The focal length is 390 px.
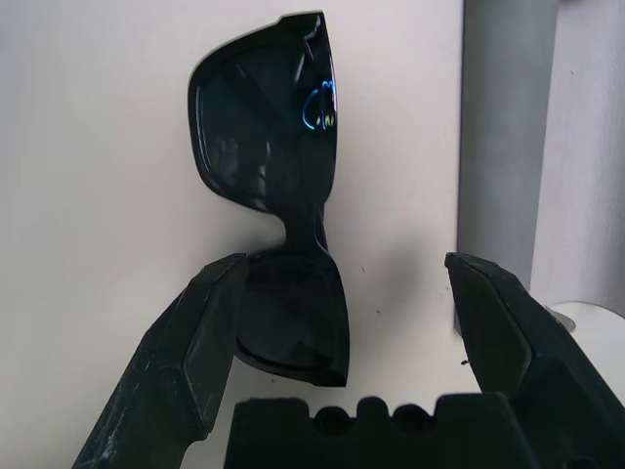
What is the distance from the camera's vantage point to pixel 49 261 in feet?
0.466

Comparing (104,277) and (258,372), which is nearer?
(104,277)

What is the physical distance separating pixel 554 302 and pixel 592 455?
6.53 inches

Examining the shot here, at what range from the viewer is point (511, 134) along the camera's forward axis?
14.6cm

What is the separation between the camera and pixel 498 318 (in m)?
0.091

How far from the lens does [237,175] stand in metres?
0.140

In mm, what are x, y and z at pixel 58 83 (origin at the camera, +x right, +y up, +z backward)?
(-83, 50, -126)

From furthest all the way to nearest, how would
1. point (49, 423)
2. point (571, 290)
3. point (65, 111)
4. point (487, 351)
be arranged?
1. point (571, 290)
2. point (49, 423)
3. point (65, 111)
4. point (487, 351)

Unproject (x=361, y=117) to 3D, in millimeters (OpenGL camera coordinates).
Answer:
(21, 47, -153)

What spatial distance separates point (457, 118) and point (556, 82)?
0.167ft

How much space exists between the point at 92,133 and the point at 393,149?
114 millimetres

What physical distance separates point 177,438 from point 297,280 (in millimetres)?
73

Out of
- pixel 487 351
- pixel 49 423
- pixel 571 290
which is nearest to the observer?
pixel 487 351

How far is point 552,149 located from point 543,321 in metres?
0.129

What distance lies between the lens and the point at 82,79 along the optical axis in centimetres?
12.7

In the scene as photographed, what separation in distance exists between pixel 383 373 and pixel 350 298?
4.9 cm

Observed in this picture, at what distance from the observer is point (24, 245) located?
138 millimetres

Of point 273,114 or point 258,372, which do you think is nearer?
point 273,114

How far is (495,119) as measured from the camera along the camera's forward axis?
0.148 meters

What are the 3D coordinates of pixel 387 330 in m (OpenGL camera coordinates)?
(0.039, -0.047, -0.188)

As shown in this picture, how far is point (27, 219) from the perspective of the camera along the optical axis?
136mm

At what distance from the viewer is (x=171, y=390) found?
0.250 feet

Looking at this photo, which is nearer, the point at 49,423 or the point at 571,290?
the point at 49,423
